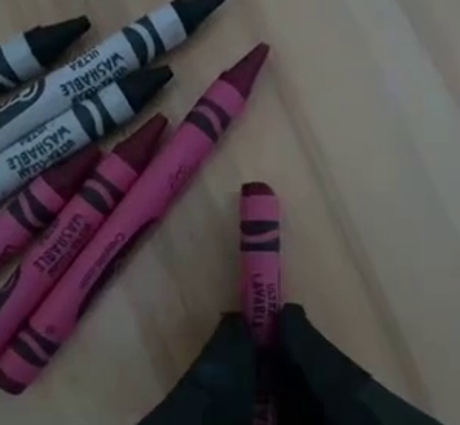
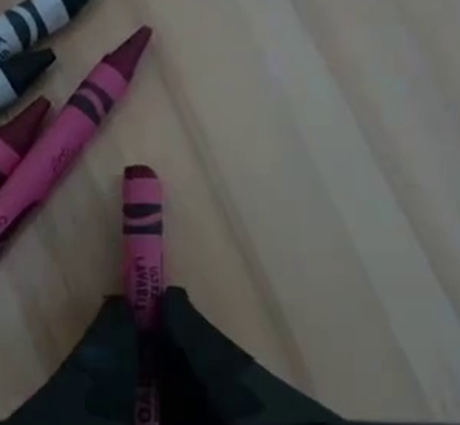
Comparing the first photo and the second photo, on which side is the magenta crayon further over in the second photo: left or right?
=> left
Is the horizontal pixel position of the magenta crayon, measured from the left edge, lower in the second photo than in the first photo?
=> yes
